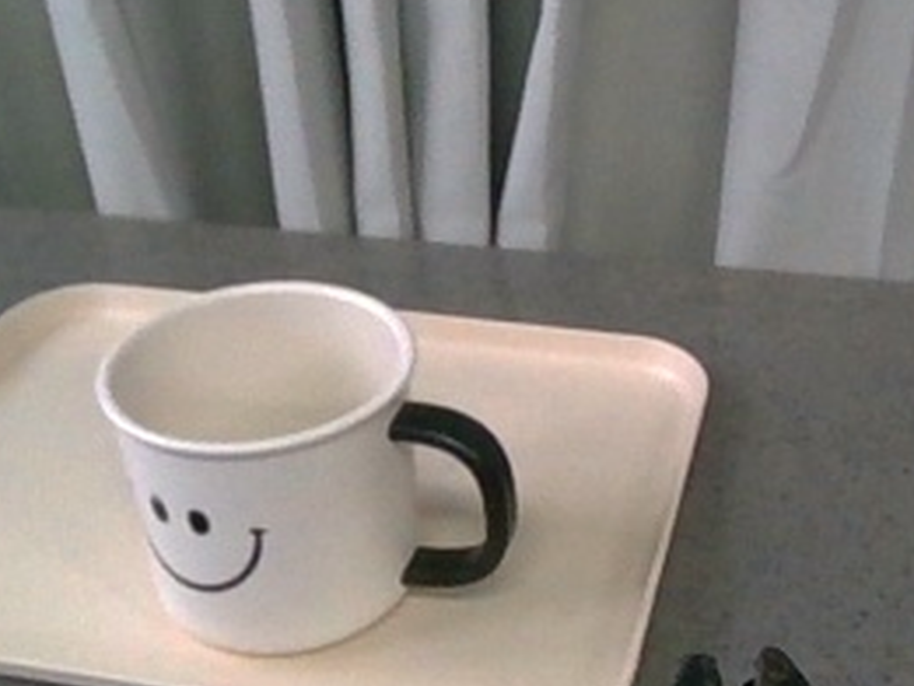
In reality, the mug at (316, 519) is 9 cm wide.
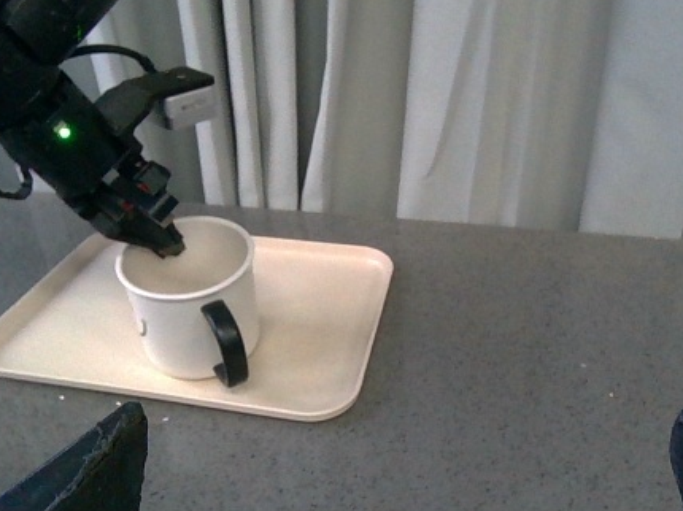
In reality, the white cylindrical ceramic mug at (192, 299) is 8 cm wide.
